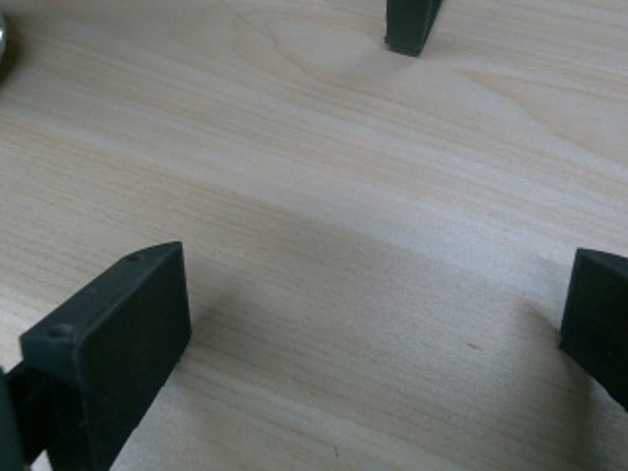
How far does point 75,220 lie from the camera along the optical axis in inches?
5.94

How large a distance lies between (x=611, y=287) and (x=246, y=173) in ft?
0.381

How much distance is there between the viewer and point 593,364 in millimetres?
87

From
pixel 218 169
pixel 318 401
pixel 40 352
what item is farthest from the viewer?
pixel 218 169

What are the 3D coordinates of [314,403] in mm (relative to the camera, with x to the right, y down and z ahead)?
(0, 47, 120)

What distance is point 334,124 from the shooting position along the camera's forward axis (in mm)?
164

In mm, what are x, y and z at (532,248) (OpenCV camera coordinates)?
(73, 4, 138)

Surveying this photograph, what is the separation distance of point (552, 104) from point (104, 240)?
0.176 metres

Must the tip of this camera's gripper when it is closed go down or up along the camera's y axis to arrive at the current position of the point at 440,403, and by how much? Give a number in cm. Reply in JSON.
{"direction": "down", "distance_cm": 4.1}

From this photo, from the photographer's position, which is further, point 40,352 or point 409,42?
point 409,42

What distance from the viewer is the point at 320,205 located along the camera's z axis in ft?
0.489

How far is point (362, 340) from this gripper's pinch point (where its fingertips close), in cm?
3.0

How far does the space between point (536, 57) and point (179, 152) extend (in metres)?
0.155

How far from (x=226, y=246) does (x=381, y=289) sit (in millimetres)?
53

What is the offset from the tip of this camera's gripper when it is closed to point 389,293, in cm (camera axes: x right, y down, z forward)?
(1.0, 1.2, 2.2)

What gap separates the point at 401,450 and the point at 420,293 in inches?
1.79

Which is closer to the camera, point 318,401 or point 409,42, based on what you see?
point 318,401

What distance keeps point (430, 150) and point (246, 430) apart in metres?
0.114

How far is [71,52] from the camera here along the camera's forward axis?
7.49 inches

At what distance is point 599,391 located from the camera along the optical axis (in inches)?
4.57

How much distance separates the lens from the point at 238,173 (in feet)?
0.509

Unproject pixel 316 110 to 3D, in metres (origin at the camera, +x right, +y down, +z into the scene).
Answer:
(0.001, -0.049, 0.168)

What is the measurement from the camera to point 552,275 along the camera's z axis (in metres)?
0.133

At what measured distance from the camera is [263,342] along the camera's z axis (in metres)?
0.129

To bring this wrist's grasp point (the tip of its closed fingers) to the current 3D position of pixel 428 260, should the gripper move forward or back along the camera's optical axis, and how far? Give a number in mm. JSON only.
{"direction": "forward", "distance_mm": 27}

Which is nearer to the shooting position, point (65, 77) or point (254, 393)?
point (254, 393)

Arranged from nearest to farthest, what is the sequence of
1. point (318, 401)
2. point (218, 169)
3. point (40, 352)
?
point (40, 352) < point (318, 401) < point (218, 169)
